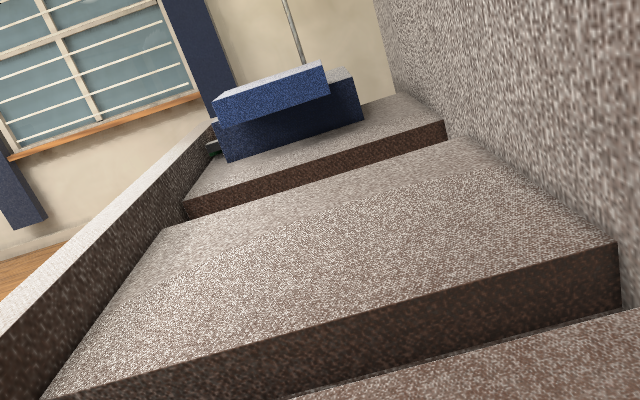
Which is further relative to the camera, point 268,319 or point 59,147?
point 59,147

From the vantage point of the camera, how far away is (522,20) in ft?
2.332

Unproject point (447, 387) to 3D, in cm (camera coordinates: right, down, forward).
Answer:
(14.5, 21.3, 49.7)

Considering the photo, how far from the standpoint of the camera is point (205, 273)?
0.959m

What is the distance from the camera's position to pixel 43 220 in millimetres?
3624

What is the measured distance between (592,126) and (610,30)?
0.462ft

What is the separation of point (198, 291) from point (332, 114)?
42.16 inches

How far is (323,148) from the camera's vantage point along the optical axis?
158.6 cm

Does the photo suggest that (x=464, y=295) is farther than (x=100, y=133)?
No

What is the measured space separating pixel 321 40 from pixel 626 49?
3.024 meters

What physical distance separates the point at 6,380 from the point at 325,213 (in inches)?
26.42

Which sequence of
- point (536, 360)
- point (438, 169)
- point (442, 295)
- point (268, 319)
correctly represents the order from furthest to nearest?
point (438, 169) → point (268, 319) → point (442, 295) → point (536, 360)

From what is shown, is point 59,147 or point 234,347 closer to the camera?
point 234,347

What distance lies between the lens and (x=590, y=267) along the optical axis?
0.645m

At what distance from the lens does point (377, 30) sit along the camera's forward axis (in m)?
3.296

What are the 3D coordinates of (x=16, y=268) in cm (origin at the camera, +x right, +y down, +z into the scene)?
(-244.8, 55.2, 353.2)

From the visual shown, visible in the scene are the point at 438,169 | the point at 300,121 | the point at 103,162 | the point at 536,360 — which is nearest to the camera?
the point at 536,360

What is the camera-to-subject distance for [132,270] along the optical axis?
1106 mm

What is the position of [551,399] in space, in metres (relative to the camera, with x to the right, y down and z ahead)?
(0.235, 0.203, 0.445)

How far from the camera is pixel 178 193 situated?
5.110 ft

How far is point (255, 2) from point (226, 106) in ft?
6.709

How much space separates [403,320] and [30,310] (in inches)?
25.60

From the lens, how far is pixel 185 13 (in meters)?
3.063
